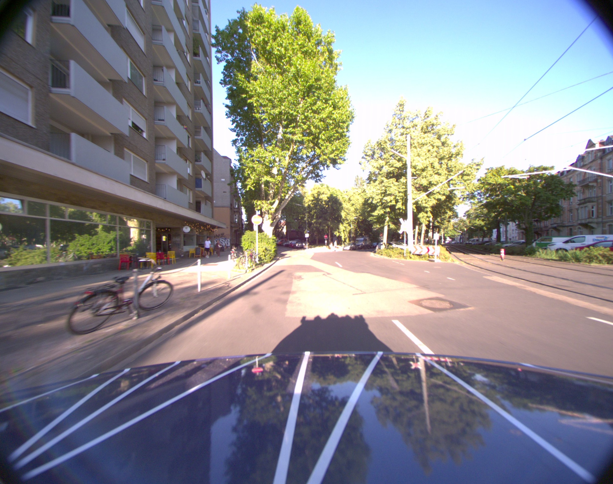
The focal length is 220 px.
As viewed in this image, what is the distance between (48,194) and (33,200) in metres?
0.57

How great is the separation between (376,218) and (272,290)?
19590mm

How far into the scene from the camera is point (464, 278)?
958 centimetres

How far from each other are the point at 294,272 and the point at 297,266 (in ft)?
7.57

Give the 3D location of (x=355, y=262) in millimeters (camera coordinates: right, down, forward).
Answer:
(3815, 1457, 17192)

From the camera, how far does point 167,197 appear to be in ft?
49.7

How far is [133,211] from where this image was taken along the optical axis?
1258 centimetres

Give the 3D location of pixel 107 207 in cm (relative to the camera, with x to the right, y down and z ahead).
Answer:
(-989, -181, 1065)

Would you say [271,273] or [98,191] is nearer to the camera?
[98,191]

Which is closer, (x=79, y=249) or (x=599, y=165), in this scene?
(x=79, y=249)

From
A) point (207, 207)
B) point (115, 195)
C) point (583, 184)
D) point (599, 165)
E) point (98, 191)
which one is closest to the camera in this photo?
point (98, 191)

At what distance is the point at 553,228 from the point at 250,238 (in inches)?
2898

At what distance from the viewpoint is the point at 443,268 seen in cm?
1259

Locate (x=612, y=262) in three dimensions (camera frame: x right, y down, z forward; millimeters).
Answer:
(16677, 1012, 11759)

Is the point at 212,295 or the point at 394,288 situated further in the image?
the point at 394,288

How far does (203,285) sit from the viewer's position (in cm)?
805

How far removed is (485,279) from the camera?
909cm

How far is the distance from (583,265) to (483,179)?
21315mm

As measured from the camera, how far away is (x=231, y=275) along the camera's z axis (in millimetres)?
10263

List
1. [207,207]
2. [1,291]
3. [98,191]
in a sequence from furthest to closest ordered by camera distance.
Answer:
[207,207], [98,191], [1,291]

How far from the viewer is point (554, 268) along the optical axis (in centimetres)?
1250

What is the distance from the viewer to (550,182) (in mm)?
25914

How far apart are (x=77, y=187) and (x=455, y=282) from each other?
1436 centimetres
